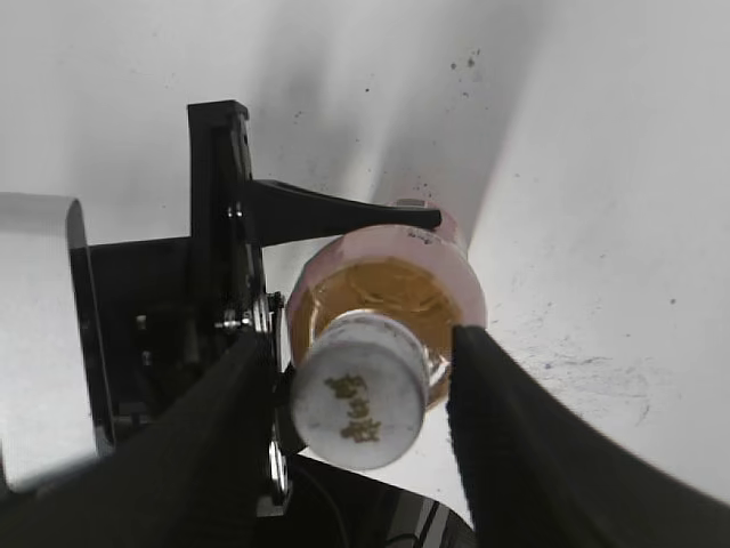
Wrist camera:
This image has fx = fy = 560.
Q: Let's figure out how wide the cap is. Tell me briefly.
A: I'd estimate 3 cm.
